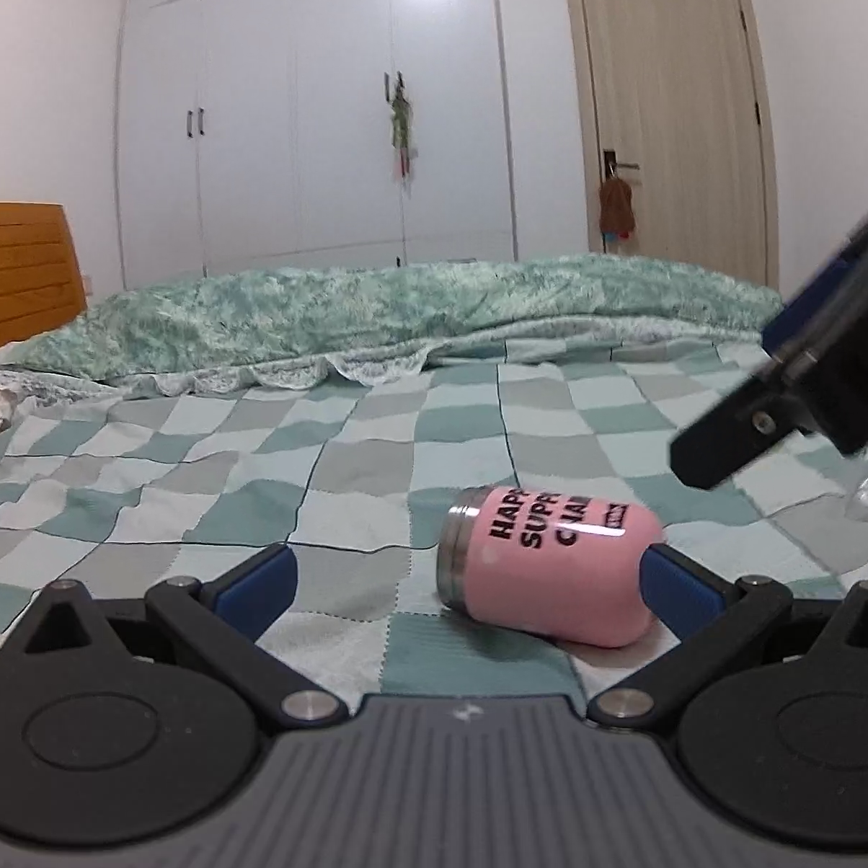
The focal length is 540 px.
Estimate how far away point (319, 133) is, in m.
1.85
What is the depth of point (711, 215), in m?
2.03
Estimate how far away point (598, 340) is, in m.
0.89
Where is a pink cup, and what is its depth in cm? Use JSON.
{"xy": [526, 560], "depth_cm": 26.2}
